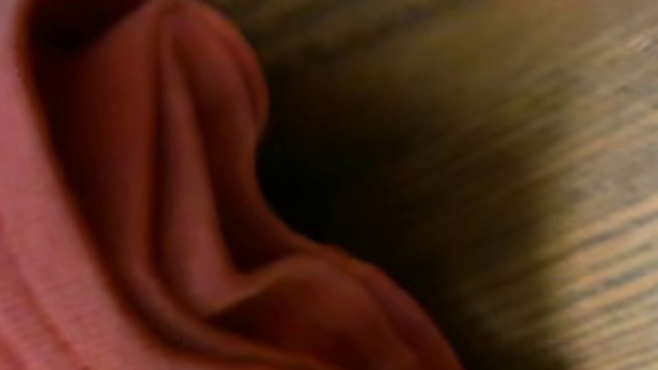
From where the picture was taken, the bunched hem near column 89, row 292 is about 7 centimetres away.
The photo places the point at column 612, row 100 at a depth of 7 centimetres.
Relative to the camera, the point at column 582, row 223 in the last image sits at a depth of 8 centimetres.
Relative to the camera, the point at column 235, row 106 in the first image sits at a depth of 8 centimetres.
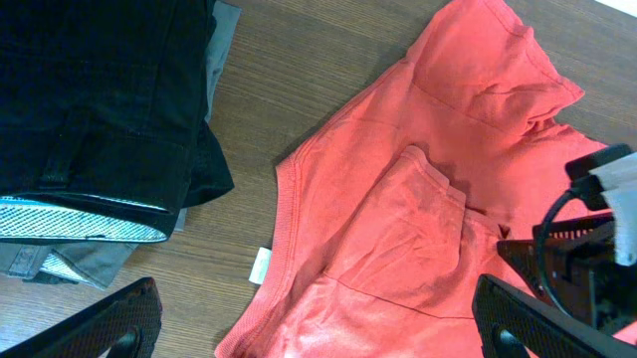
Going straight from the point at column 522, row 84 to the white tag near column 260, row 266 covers 35 centimetres.
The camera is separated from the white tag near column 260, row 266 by 31 centimetres.
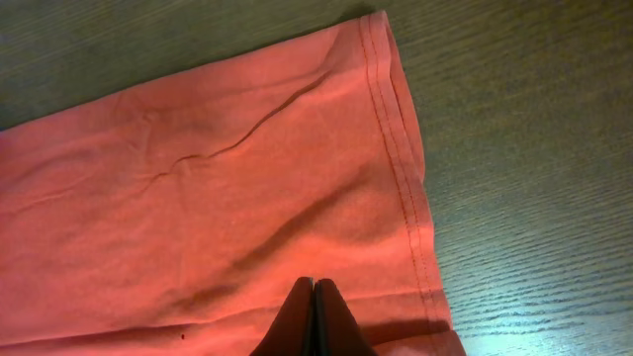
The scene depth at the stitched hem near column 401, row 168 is 20 centimetres.
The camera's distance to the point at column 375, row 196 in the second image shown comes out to 33 centimetres.
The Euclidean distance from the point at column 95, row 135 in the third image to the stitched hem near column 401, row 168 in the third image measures 20 centimetres.
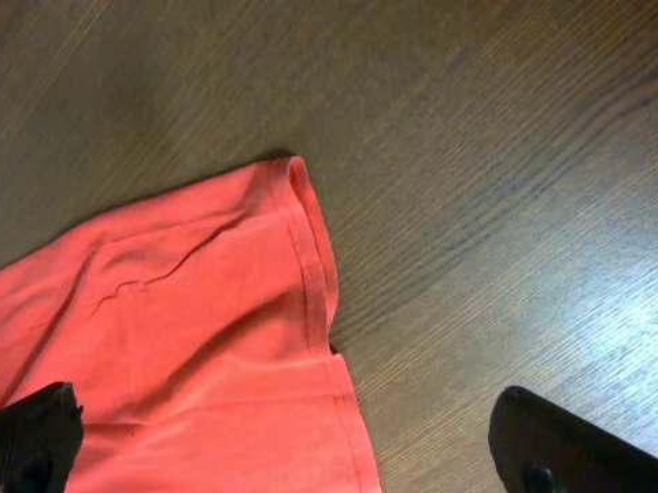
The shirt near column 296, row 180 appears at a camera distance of 28 centimetres.
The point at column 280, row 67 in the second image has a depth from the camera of 33 centimetres.
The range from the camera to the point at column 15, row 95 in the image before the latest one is 22 centimetres.
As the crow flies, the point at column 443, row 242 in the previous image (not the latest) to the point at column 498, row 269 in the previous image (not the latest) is 4 centimetres.
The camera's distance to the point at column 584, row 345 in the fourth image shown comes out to 28 centimetres.
